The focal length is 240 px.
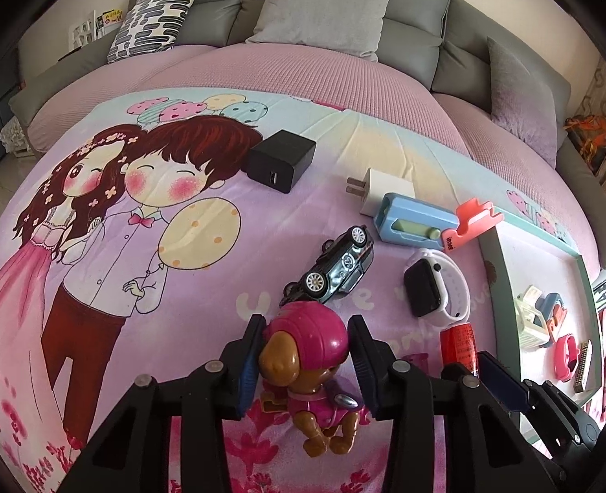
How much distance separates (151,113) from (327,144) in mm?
239

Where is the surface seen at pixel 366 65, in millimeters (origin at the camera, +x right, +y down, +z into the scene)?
(168, -489, 497)

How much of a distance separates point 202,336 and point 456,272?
0.598 feet

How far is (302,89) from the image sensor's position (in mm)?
338

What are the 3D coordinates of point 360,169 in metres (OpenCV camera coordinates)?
(0.056, -0.075, 0.222)

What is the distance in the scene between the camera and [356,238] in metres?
0.143

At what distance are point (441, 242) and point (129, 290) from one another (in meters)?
0.239

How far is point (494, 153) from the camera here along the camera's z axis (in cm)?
37.7

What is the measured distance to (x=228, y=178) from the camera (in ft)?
0.634

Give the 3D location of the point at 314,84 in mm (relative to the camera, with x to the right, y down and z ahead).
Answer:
(20, -283, 353)

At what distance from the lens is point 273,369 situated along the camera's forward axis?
0.087 metres

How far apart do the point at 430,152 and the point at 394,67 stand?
61.3 cm

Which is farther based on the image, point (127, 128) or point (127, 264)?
point (127, 128)

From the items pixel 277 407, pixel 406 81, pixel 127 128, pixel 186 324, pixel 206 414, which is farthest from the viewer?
pixel 406 81

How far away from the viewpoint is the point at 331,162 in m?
0.221

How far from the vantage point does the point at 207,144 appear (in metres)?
0.211

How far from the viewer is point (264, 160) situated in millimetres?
176

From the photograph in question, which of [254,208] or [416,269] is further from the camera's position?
[254,208]

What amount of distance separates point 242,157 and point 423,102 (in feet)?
1.485

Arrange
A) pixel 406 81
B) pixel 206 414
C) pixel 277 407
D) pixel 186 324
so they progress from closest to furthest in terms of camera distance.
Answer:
pixel 206 414
pixel 277 407
pixel 186 324
pixel 406 81

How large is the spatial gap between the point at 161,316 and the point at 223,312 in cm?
4.1

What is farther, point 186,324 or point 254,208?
point 254,208

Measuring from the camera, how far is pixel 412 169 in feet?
0.779
